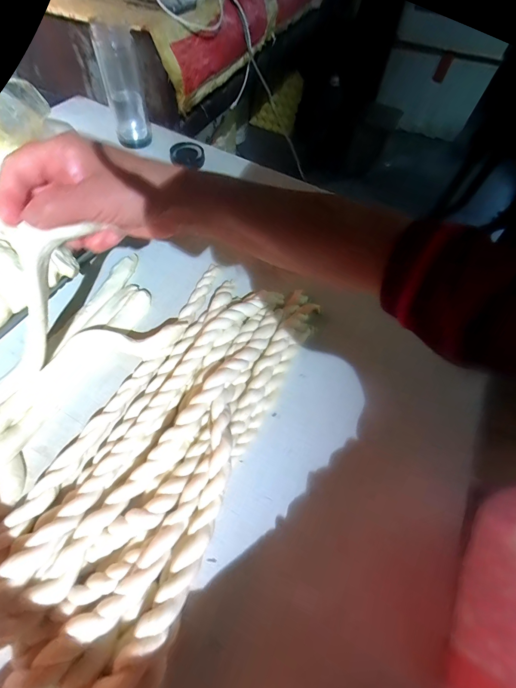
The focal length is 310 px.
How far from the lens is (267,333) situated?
1.285 feet

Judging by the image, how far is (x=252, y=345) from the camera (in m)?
0.378

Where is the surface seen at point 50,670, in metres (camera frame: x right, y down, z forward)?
(-0.151, 0.237, 0.229)

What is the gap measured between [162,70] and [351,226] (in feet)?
1.923

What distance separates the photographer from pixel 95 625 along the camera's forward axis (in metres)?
0.235

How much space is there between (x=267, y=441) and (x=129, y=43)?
0.662 meters

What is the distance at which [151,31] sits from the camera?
1.778 ft

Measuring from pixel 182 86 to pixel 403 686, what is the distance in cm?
91.9

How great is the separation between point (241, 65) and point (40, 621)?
1.036m

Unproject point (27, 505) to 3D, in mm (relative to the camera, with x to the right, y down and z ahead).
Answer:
(-214, 151, 293)

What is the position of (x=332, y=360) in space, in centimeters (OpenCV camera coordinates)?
(9.7, 2.2, 41.0)

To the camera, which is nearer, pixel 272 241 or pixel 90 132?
pixel 272 241

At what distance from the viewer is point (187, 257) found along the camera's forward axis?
18.91 inches

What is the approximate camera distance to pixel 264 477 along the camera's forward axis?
33.3 centimetres

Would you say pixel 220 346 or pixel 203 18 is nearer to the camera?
pixel 220 346

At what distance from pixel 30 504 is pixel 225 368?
221 millimetres

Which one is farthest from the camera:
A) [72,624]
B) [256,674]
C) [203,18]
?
[203,18]

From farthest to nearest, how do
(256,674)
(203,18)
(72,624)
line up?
(203,18)
(256,674)
(72,624)

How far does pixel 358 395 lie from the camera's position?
39.5 cm

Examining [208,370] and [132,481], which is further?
[208,370]

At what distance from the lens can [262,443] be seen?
346mm

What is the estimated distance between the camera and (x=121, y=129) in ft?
2.019

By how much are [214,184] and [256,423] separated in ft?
0.790
